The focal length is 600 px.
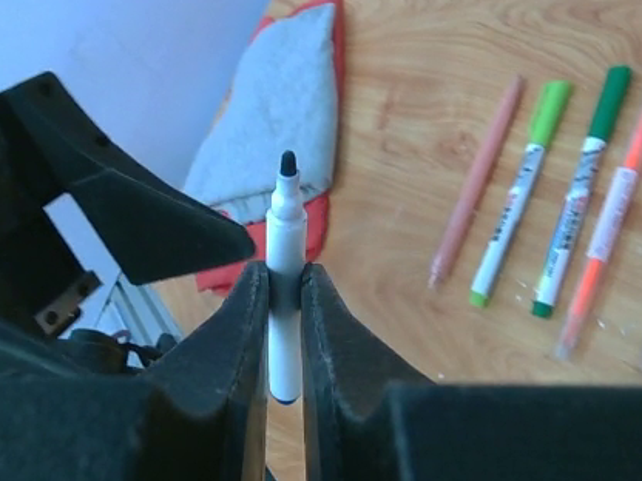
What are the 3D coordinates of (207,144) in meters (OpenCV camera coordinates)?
(-0.117, -0.100, 0.609)

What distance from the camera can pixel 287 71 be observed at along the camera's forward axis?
21.74 inches

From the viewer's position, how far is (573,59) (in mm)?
359

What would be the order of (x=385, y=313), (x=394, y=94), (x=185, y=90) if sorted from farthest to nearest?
(x=185, y=90) → (x=394, y=94) → (x=385, y=313)

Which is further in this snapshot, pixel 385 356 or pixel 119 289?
pixel 119 289

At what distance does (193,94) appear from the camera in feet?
2.549

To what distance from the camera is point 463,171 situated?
1.310 feet

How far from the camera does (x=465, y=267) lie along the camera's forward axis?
0.375m

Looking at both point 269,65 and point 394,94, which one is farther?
point 269,65

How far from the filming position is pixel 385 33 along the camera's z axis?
518 millimetres

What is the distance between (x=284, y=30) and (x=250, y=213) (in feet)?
0.638

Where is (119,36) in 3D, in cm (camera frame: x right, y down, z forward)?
(-24.7, -25.0, 70.7)

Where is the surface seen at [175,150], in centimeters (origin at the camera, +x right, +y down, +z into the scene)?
(-19.5, -12.1, 79.0)

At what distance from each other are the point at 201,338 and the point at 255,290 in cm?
2.6

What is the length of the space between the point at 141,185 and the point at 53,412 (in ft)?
0.686

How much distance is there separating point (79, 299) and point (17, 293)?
1.27 inches

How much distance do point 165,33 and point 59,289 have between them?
0.564m

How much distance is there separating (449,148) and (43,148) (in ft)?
0.883

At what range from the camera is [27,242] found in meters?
0.238

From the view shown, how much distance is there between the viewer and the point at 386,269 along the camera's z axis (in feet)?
1.402

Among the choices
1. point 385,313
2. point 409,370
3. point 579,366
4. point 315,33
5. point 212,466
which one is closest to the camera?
point 212,466

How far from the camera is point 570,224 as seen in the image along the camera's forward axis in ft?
1.048

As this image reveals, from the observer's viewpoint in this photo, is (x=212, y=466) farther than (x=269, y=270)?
No
